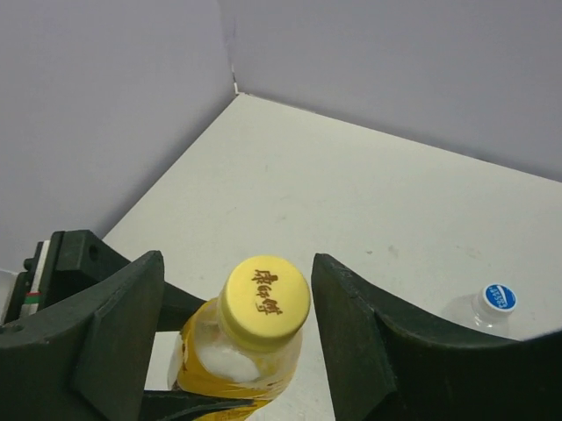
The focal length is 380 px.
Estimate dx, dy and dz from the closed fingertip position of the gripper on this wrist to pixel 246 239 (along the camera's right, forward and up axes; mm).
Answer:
(-46, 535, -33)

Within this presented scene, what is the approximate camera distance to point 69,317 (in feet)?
0.25

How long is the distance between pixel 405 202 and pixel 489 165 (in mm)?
180

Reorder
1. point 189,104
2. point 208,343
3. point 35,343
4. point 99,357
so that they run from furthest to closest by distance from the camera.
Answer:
point 189,104, point 208,343, point 99,357, point 35,343

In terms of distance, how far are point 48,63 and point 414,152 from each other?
25.72 inches

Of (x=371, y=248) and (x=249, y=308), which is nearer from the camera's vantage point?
(x=249, y=308)

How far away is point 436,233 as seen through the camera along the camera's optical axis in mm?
660

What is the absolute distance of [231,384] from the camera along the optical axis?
171mm

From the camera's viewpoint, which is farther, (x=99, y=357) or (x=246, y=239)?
(x=246, y=239)

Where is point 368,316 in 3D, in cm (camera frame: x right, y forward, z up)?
(1.9, 8.7, -2.3)

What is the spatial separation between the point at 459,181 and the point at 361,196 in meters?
0.18

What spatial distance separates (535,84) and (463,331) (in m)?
0.68

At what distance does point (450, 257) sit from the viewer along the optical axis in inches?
24.86

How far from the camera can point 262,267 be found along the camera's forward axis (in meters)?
0.13

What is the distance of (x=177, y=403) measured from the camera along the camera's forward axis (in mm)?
186

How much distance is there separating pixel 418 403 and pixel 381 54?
72.2 centimetres

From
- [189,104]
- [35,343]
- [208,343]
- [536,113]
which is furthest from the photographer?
[189,104]

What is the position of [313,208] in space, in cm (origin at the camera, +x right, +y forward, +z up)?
(5.7, 71.4, 0.4)

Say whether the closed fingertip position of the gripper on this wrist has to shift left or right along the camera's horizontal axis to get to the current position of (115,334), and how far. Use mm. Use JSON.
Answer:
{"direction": "left", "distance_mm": 23}

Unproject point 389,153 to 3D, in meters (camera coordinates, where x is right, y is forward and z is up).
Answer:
(0.213, 0.781, 0.114)

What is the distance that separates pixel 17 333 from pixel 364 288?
81mm

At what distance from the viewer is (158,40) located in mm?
674

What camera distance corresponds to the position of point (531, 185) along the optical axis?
0.70 metres

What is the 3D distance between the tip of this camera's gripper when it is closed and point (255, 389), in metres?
0.08

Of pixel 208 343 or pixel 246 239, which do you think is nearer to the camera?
pixel 208 343

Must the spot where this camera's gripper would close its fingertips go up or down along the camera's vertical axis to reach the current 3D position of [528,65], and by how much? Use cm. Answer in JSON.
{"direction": "up", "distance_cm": 23.4}

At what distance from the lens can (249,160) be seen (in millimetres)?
802
